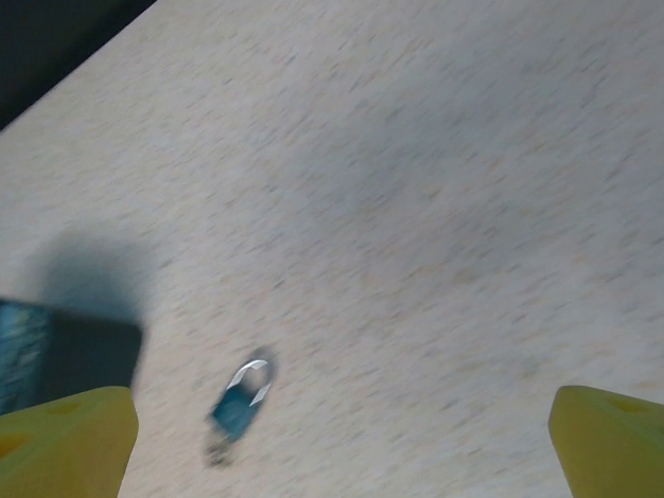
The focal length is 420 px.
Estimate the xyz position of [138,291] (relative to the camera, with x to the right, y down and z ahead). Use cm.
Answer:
(-15.0, 3.3, 32.1)

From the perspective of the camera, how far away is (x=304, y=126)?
0.298 m

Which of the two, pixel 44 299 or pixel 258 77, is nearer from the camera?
pixel 258 77

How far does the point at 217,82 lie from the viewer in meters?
0.350

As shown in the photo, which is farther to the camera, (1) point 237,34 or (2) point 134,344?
(1) point 237,34

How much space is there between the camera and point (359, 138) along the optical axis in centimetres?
27.6

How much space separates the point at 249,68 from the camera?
339 mm

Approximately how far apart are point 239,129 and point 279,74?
0.053 m

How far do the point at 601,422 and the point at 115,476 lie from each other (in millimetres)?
99

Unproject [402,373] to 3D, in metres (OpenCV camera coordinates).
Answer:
(0.038, 0.067, 0.223)

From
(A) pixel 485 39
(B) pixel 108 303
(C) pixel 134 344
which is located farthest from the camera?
(B) pixel 108 303

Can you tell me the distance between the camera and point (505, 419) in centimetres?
19.7

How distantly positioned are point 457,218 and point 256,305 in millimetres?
138

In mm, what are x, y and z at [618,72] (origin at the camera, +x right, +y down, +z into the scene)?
(154, -95, 220)

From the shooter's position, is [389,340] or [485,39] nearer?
[389,340]

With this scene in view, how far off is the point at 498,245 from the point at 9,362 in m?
0.288

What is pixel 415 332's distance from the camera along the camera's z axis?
226 millimetres

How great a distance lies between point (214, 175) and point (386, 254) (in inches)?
6.15

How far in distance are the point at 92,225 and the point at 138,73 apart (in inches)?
6.07

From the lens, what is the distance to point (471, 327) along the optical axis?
21.5cm

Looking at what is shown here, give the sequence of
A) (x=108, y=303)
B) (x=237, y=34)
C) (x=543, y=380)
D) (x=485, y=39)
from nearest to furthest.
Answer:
(x=543, y=380)
(x=485, y=39)
(x=108, y=303)
(x=237, y=34)

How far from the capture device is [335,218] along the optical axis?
0.266 metres

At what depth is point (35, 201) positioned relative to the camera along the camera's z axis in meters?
0.413
